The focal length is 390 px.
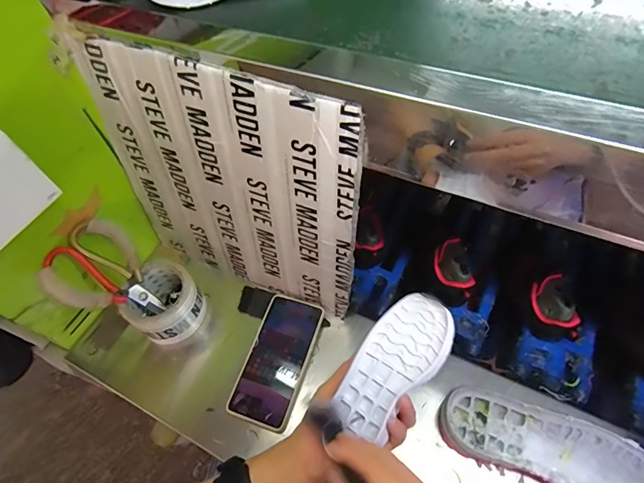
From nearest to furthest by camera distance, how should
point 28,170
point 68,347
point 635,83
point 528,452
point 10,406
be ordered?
1. point 635,83
2. point 28,170
3. point 528,452
4. point 68,347
5. point 10,406

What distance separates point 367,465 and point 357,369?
4.19 inches

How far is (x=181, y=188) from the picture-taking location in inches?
19.90

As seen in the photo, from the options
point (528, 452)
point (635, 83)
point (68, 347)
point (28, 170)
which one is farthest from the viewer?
point (68, 347)

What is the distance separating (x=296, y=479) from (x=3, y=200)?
383mm

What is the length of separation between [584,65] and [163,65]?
1.203 feet

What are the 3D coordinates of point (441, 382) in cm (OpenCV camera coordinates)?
(15.2, 18.0, 49.7)

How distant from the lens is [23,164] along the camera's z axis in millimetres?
375

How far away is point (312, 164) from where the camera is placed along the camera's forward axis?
371 millimetres

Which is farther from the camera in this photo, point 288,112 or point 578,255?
point 578,255

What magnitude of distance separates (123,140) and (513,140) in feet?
1.616

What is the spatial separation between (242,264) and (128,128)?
0.234m

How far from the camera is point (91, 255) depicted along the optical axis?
20.28 inches

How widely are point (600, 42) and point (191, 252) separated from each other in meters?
0.561

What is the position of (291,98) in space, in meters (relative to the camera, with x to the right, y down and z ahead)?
(-0.026, -0.121, 0.332)

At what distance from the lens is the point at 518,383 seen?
1.630 feet

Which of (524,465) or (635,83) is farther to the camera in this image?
(524,465)

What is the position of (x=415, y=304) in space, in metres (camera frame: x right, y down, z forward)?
(0.093, 0.063, 0.391)

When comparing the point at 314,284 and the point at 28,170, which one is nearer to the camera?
the point at 28,170

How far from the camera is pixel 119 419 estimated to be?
1194mm

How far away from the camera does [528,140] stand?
1.596 ft

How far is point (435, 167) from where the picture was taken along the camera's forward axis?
0.548m

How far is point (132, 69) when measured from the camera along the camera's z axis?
1.298 ft
